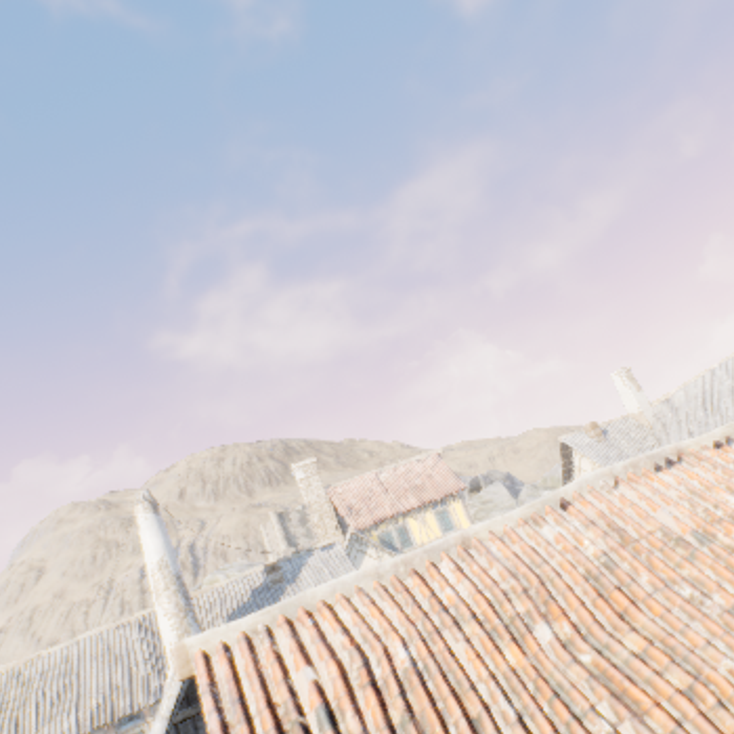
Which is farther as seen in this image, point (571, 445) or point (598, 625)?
point (571, 445)

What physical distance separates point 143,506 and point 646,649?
20.0 m

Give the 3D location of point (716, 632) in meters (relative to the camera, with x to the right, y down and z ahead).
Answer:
(2.90, 2.23, 5.24)

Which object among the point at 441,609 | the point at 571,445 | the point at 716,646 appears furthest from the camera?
the point at 571,445

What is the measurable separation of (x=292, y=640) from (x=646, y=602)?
315cm

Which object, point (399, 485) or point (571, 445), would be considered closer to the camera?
point (571, 445)

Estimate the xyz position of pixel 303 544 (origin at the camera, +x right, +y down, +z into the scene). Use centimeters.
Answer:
(-673, 2002, 7415)

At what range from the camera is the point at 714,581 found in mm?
5730

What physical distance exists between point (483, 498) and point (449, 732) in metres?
74.9

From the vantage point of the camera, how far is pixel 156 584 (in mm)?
21725

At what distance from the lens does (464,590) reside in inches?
244

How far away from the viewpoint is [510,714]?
4.89 m

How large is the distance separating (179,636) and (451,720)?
1818 centimetres

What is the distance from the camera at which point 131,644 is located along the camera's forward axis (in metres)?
23.3

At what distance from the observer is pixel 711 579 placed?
5.76 metres

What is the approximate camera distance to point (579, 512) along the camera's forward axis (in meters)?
6.88

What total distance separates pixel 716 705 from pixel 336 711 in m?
2.87

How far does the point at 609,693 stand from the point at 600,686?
0.08 meters

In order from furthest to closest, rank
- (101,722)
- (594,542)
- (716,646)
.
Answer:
(101,722) > (594,542) > (716,646)

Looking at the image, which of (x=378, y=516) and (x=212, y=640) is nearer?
(x=212, y=640)

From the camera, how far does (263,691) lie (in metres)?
5.48

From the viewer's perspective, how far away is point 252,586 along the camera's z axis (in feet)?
82.4

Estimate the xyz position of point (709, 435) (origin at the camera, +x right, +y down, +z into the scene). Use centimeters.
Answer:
(420, 88, 780)
